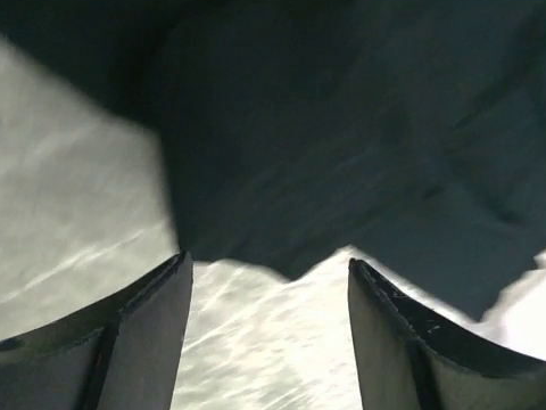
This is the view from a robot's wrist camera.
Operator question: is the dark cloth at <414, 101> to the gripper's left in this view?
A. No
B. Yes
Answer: A
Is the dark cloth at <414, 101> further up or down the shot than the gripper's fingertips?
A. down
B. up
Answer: B
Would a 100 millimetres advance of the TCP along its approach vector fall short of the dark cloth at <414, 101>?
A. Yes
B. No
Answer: A
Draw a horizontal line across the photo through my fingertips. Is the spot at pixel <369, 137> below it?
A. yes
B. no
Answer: B
